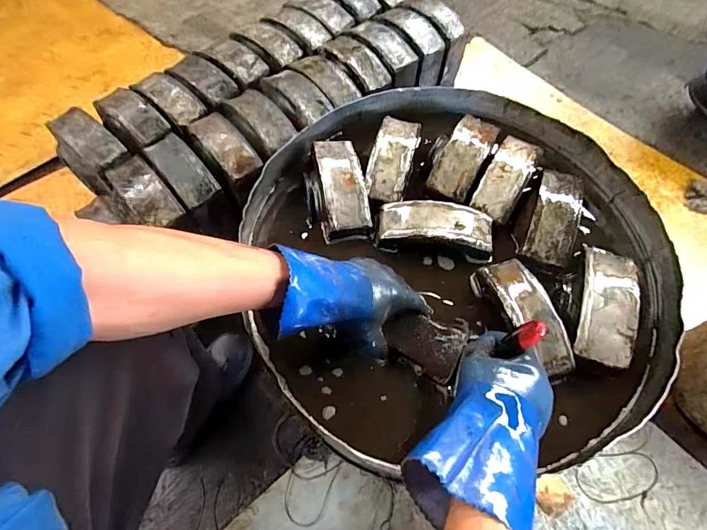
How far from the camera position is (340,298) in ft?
1.424

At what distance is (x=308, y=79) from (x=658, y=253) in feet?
2.011

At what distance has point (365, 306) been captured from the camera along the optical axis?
0.456m

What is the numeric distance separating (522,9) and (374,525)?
163.3 centimetres

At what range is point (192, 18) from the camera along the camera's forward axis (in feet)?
4.345

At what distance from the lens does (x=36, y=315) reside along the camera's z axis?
0.262 metres

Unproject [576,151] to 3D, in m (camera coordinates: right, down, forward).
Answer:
(0.355, -0.181, 0.660)

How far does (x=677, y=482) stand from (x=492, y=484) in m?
0.685

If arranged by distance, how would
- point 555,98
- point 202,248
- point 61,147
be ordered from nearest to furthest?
point 202,248, point 61,147, point 555,98

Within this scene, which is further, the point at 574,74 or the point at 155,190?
the point at 574,74

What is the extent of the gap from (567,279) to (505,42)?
1122 mm

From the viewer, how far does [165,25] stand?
1323mm

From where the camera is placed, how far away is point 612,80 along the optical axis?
1.317m

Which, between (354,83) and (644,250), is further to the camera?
(354,83)

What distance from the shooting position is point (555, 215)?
57.1cm

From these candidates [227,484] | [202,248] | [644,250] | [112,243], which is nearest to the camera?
[112,243]

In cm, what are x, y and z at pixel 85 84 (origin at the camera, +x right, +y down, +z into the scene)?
(-75.5, -50.7, 116.7)

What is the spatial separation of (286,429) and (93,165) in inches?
22.04

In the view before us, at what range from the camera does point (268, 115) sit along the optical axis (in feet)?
2.291

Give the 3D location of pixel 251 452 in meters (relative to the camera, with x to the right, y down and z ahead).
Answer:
(-0.188, 0.346, 0.762)

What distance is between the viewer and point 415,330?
51.8 cm

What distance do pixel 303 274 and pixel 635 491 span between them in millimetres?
748

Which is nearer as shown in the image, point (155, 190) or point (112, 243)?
point (112, 243)
